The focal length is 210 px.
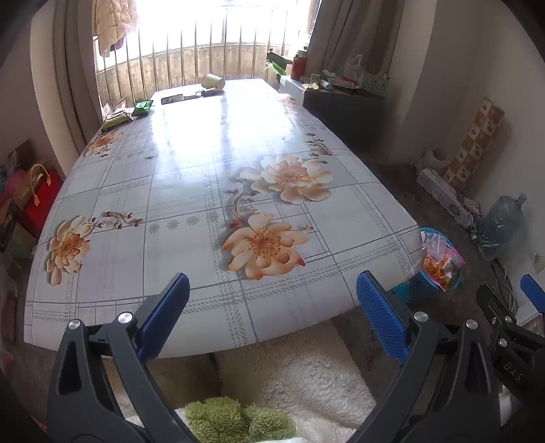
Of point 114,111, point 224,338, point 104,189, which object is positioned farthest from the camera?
point 114,111

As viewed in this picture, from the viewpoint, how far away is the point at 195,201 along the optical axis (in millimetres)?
252

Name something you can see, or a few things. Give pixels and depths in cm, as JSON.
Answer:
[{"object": "tipped paper cup", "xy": [212, 81], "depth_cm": 68.9}, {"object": "floral table", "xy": [204, 177], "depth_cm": 28.3}]

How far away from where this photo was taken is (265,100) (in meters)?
0.518

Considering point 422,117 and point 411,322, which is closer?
point 411,322

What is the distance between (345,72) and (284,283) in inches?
53.05

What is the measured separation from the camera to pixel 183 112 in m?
0.448

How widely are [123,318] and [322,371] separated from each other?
206mm

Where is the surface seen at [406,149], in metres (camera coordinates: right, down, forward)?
(0.934, -0.476, 1.203)

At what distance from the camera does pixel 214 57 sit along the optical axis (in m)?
1.606

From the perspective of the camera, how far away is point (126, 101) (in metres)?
1.617

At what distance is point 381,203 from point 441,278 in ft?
1.445

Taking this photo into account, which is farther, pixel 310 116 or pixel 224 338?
pixel 310 116

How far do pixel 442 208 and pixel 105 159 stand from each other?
5.258ft

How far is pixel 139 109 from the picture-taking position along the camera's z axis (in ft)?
1.419

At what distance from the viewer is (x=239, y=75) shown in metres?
1.835

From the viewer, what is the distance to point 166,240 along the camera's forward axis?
0.692ft

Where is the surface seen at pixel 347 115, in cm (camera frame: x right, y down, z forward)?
(41.1, -57.4, 102.8)
